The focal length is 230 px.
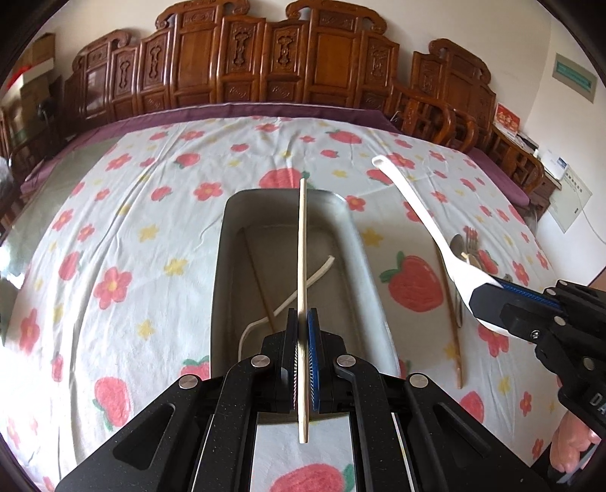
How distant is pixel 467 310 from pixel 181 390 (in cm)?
29.4

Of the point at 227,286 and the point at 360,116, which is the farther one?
the point at 360,116

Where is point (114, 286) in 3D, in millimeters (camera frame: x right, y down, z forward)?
(-208, 32, 195)

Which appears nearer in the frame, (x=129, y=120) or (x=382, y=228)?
(x=382, y=228)

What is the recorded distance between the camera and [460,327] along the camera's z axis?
0.213 metres

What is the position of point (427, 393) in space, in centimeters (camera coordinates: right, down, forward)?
(4.0, 4.4, 5.8)

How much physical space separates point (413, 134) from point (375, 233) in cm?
82.4

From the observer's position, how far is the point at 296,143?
41.8 centimetres

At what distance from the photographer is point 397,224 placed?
0.304 meters

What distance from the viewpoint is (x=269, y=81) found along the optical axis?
895 mm

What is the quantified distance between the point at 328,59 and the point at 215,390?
4.225ft

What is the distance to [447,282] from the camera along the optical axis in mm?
251

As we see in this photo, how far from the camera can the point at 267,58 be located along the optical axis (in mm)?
811

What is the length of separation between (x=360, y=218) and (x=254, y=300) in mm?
177

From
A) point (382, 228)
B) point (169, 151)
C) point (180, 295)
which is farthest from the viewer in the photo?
point (169, 151)

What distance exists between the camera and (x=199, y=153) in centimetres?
37.0

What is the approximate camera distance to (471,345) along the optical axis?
0.654ft
